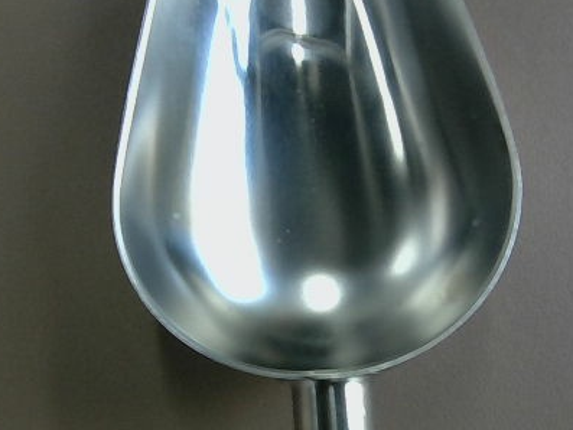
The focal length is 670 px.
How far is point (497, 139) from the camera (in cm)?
17.2
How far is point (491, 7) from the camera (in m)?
0.206
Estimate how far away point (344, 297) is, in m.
0.174
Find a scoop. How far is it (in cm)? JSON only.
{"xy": [318, 181], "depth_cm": 18.4}
